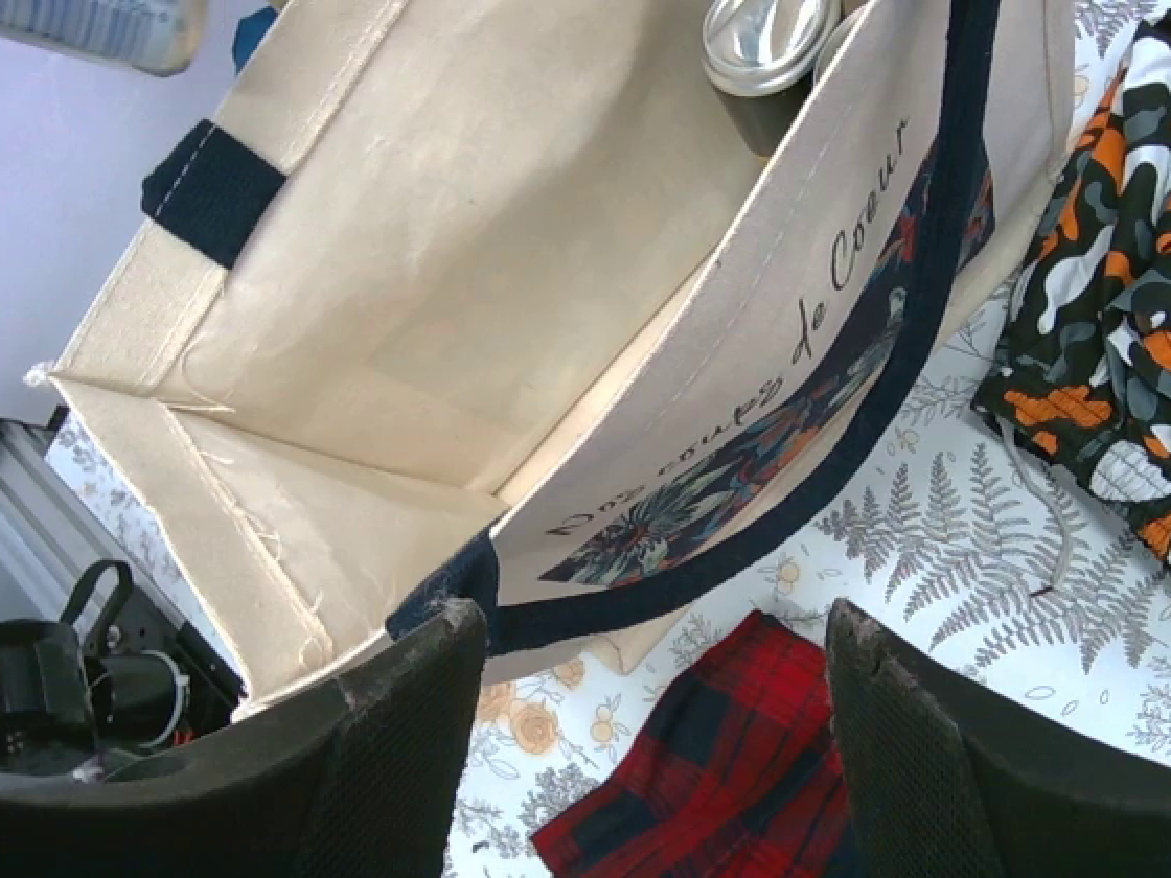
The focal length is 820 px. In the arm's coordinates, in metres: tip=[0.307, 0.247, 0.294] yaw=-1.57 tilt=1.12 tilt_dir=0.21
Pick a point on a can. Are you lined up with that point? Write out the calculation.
Can: at (758, 42)
Spot straight below the gripper: (879, 656)
Error right in the picture: about -0.011 m
Error up in the picture: about 0.225 m
Picture right, in the arm's axes = (cos(yaw), sin(yaw)) = (cos(-1.57), sin(-1.57)) = (0.001, -1.000)
Picture up, in the arm's axes = (-sin(yaw), cos(yaw)) = (1.000, 0.001)
Move = error right * picture right + error up * picture up = -0.011 * (0.001, -1.000) + 0.225 * (1.000, 0.001) = (0.225, 0.011) m
New position = tip + move = (0.307, 0.247) + (0.225, 0.011) = (0.532, 0.258) m
Distance to move = sqrt(0.225^2 + 0.011^2) = 0.225 m
Lined up (within 0.02 m)? 0.225 >= 0.02, so no
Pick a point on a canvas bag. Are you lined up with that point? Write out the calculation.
Canvas bag: at (471, 272)
Spot straight below the gripper: (879, 656)
Error right in the picture: about -0.137 m
Error up in the picture: about 0.155 m
Picture right, in the arm's axes = (cos(yaw), sin(yaw)) = (cos(-1.57), sin(-1.57)) = (0.001, -1.000)
Picture up, in the arm's axes = (-sin(yaw), cos(yaw)) = (1.000, 0.001)
Move = error right * picture right + error up * picture up = -0.137 * (0.001, -1.000) + 0.155 * (1.000, 0.001) = (0.155, 0.137) m
New position = tip + move = (0.307, 0.247) + (0.155, 0.137) = (0.462, 0.384) m
Distance to move = sqrt(0.155^2 + 0.137^2) = 0.207 m
Lined up (within 0.02 m)? 0.207 >= 0.02, so no
